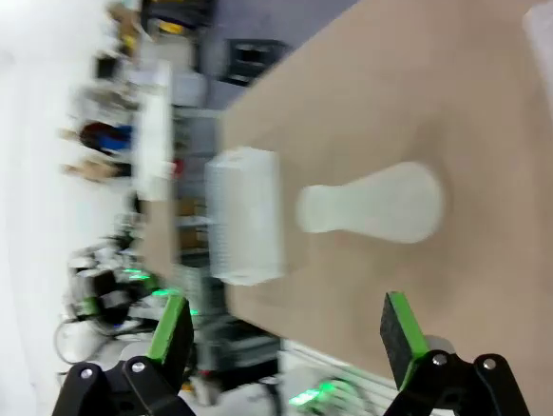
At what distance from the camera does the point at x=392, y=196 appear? 35.7 centimetres
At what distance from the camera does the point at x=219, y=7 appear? 334.6 centimetres
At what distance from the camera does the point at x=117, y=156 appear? 456.1 centimetres
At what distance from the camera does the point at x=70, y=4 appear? 322.7 centimetres
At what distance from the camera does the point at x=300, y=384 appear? 81.0 centimetres
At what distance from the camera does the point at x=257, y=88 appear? 78.9 centimetres
